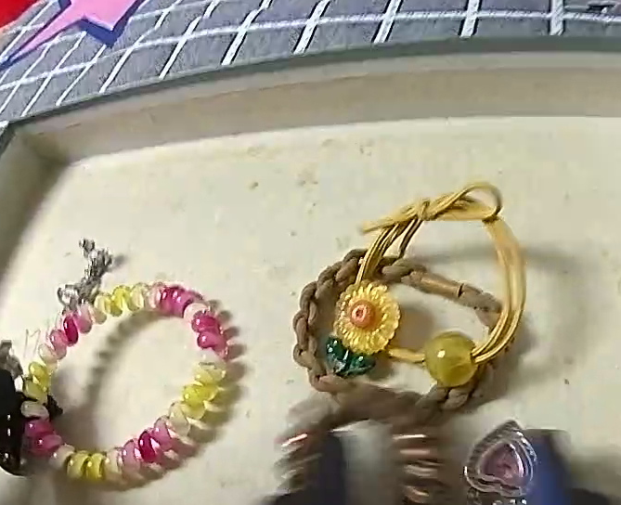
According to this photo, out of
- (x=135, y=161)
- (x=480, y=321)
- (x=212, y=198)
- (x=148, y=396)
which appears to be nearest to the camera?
(x=480, y=321)

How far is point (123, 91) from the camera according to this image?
0.231 metres

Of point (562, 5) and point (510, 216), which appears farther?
point (562, 5)

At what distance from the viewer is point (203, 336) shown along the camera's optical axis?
0.170 meters

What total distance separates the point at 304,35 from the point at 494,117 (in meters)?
0.118

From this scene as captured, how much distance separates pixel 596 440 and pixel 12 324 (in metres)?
0.218

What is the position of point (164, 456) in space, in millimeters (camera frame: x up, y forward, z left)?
(-58, 157, 45)

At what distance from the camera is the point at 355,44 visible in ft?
0.826

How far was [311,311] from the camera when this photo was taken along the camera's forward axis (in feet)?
0.530

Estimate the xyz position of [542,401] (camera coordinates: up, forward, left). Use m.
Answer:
(-0.038, 0.133, -0.058)

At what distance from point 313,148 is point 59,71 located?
9.41 inches

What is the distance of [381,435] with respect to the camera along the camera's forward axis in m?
0.138

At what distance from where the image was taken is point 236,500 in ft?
0.471

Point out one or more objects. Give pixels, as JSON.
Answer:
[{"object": "brown braided ring", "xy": [314, 358]}, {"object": "yellow sunflower cord tie", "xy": [364, 316]}]

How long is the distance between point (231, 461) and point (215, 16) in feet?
0.837

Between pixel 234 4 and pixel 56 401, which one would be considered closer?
pixel 56 401

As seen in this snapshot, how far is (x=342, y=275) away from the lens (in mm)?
164

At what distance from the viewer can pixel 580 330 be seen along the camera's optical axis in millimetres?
140
